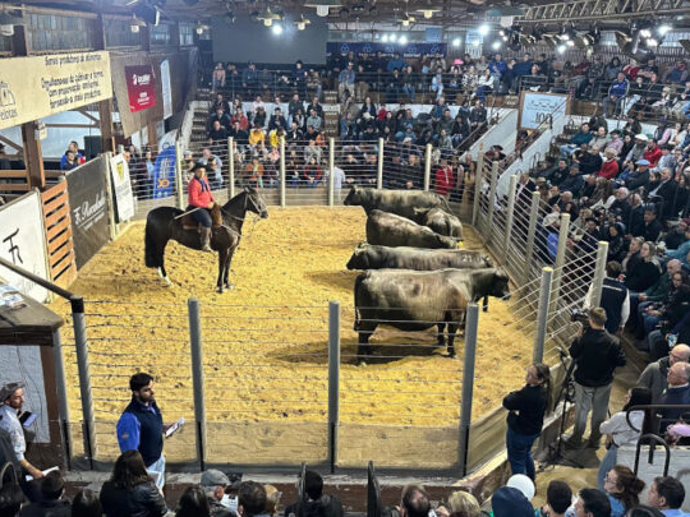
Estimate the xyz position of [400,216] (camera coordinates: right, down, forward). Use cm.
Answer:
(114, -86, 1401)

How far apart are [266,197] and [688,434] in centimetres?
1277

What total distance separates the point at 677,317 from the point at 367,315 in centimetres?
392

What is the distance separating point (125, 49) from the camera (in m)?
18.5

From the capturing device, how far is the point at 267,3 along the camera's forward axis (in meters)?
20.5

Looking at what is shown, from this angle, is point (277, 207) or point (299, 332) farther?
point (277, 207)

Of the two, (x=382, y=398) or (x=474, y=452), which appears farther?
(x=382, y=398)

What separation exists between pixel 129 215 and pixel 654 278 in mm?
10427

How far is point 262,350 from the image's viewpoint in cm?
904

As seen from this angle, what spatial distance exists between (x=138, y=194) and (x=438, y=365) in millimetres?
9976

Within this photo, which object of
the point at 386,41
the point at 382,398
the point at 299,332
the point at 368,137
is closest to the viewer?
the point at 382,398

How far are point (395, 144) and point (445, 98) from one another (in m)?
8.21

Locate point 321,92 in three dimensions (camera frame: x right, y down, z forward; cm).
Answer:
(-86, -604, 2491)

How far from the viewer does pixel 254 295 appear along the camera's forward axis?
1105cm

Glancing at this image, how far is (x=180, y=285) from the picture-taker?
11701 millimetres

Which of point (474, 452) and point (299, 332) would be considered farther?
point (299, 332)

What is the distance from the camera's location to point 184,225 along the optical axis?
11.4 metres

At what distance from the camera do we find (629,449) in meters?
5.51

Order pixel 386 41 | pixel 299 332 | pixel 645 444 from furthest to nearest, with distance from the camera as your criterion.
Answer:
pixel 386 41 > pixel 299 332 > pixel 645 444

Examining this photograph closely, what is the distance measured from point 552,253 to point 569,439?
4200mm

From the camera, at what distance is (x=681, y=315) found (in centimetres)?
850

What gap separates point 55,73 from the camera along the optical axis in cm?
1180

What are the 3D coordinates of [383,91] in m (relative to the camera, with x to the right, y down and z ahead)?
(1.44, -6.20, 25.35)
